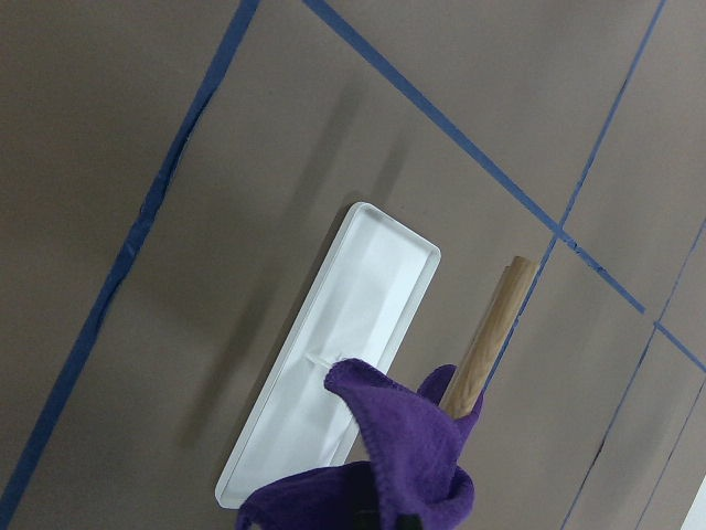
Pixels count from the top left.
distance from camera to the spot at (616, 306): 70.1 cm
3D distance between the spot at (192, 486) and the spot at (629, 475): 88.2 cm
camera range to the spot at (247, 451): 37.6 cm
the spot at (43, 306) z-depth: 26.8 cm
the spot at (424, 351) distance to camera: 47.3 cm
